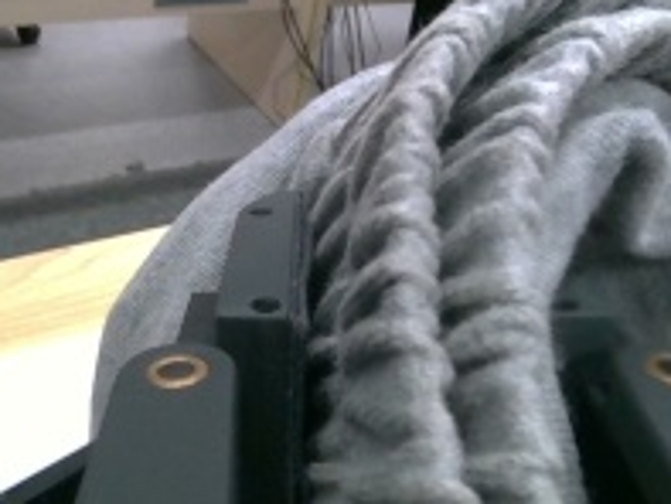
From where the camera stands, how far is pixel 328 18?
1682 millimetres

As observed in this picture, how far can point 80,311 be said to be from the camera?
436mm

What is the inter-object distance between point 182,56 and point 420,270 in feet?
6.80

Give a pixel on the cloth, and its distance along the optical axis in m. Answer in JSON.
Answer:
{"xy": [607, 246], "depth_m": 0.105}

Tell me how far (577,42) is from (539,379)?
46mm

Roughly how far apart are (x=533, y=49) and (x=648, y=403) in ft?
0.16

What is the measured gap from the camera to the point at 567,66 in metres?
0.09

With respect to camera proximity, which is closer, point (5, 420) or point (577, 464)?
point (577, 464)

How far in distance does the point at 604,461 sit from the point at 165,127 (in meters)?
1.74

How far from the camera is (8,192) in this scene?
4.712 feet

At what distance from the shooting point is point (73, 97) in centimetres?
175.7

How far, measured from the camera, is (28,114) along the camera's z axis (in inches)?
65.31

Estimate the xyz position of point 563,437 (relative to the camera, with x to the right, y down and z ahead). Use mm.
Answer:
(22, 18, 74)

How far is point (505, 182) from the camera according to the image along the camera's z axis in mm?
83

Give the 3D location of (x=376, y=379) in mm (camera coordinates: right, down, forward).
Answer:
(4, 13, 74)

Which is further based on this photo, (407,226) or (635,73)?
(635,73)

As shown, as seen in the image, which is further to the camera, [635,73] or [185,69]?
[185,69]

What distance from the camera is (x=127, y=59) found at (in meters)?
1.95
